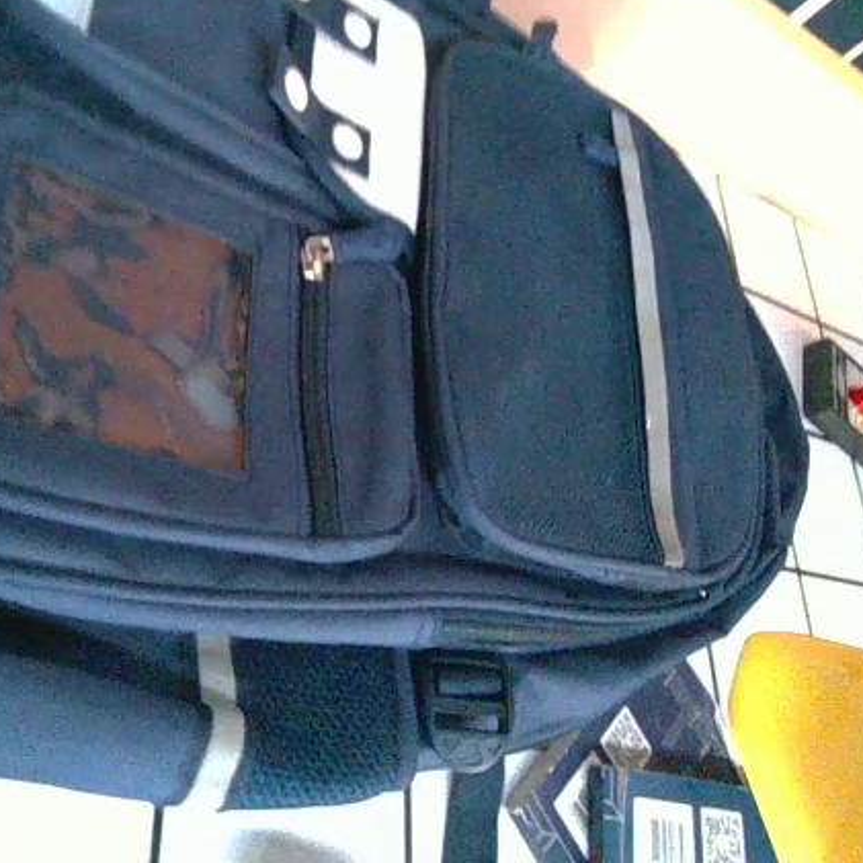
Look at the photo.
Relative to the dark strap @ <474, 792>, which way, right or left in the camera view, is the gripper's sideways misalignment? left
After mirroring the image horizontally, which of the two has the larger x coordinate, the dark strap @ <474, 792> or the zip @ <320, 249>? the zip
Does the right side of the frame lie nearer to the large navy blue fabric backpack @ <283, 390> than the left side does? no
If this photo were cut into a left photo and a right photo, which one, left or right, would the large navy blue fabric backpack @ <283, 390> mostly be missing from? right
